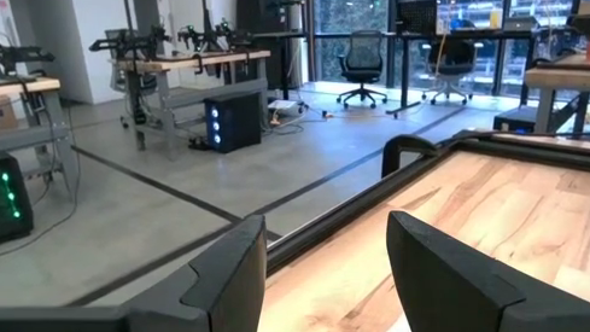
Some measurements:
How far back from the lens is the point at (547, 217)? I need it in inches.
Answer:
20.0in
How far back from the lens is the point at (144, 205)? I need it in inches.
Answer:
101.5in
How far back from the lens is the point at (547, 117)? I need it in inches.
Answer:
76.2in
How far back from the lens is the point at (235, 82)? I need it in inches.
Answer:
148.5in
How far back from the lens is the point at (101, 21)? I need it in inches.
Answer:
207.3in
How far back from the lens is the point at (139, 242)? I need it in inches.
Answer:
84.4in
